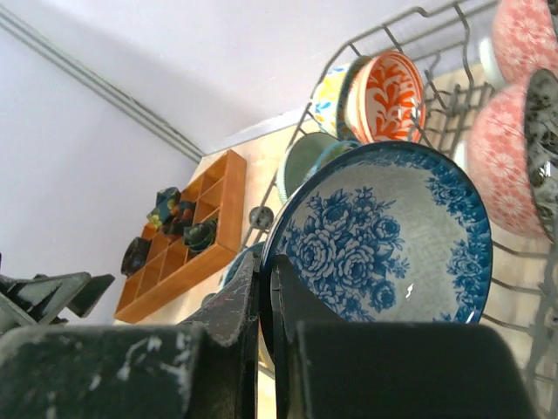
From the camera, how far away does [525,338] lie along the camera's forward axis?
0.241m

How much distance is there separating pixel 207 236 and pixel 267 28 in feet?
1.154

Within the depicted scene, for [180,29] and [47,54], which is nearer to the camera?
[180,29]

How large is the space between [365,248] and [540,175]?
195 millimetres

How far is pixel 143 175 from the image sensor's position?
93.9 centimetres

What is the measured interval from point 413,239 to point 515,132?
9.4 cm

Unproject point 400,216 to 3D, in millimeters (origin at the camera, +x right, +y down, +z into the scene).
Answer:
(62, 2, 173)

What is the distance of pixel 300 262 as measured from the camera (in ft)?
0.500

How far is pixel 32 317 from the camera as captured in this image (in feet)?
1.405

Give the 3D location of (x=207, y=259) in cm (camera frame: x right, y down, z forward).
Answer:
(-12.0, 7.9, 57.0)

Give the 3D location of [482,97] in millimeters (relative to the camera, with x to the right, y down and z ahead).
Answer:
(226, -128, 376)

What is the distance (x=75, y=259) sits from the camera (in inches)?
32.59

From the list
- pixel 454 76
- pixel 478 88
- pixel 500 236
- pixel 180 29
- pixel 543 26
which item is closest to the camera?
pixel 543 26

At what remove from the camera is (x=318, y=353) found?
0.108ft

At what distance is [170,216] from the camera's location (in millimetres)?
715

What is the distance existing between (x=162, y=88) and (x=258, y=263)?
0.808 meters

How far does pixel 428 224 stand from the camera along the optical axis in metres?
0.175

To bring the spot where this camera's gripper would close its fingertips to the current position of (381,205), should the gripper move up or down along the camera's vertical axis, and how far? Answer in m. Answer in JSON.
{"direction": "up", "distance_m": 0.024}

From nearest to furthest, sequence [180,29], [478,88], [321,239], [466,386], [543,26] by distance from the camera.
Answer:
[466,386]
[321,239]
[543,26]
[478,88]
[180,29]

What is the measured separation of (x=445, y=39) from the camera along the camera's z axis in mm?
431

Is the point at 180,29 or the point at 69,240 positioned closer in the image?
the point at 180,29

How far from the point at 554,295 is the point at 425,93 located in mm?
259

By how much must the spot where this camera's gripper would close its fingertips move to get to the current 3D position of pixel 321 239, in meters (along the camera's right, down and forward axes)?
(0.023, -0.008, 0.010)

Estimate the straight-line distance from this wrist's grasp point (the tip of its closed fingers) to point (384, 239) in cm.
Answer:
6.3

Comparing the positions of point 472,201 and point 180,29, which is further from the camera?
point 180,29

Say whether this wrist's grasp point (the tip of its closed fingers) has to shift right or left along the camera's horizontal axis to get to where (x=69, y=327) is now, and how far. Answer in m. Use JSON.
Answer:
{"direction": "left", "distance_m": 0.018}

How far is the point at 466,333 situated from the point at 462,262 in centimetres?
15.8
